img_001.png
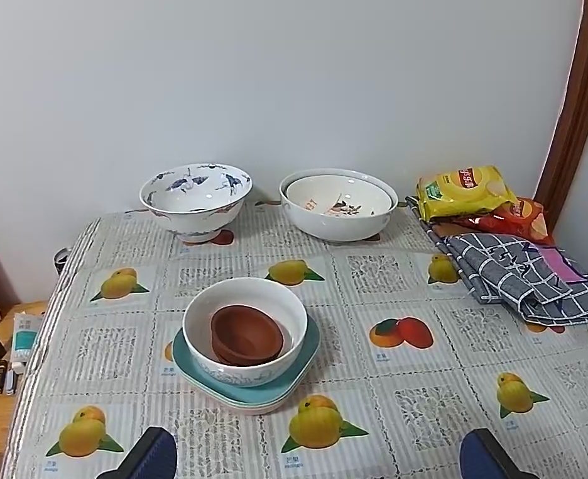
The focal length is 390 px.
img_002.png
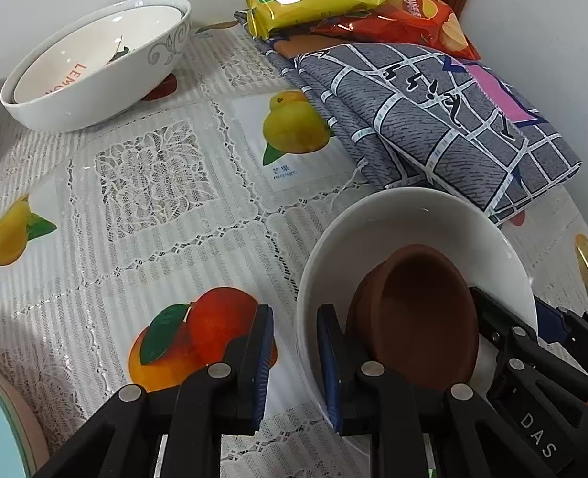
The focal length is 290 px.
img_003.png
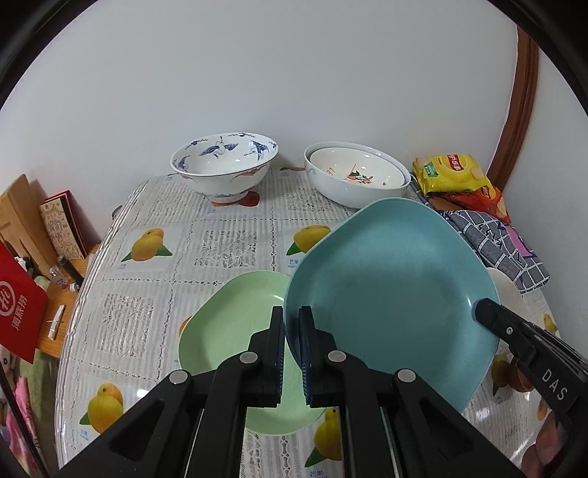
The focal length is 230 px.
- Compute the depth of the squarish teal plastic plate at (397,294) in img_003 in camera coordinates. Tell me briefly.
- I'd estimate 5.5 inches.
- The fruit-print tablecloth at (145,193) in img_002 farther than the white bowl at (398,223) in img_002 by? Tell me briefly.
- Around 1.8 inches, I think.
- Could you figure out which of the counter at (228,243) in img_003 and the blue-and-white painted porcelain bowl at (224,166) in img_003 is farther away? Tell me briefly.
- The blue-and-white painted porcelain bowl sits farther back.
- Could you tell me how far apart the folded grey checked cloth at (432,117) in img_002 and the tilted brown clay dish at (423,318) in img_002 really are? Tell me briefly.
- Estimated: 4.5 inches.
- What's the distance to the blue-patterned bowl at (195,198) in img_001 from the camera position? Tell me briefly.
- Approximately 26.2 inches.
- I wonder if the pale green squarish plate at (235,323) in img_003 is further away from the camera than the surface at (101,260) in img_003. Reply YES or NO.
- NO
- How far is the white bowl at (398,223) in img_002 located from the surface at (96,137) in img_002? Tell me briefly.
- Around 9.2 inches, point to point.
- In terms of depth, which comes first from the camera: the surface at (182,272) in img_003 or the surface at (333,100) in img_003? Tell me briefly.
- The surface at (182,272) in img_003, I think.
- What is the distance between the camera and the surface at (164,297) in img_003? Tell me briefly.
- The depth is 9.3 inches.
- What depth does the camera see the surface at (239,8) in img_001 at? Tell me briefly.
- Around 21.5 inches.
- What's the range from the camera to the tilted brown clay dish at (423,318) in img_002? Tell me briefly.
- Approximately 4.8 inches.
